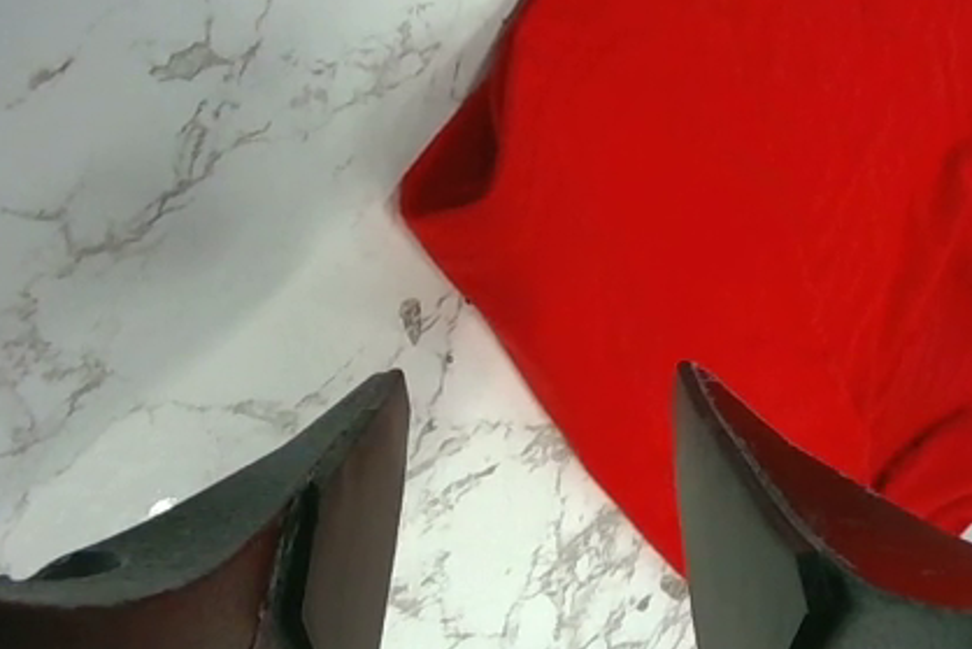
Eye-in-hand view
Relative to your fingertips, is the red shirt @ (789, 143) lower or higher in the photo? Higher.
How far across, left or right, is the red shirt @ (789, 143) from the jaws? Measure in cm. Right: 8.5 cm.
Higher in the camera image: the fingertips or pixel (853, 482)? The fingertips.
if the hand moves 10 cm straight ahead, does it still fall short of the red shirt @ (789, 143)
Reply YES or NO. YES.
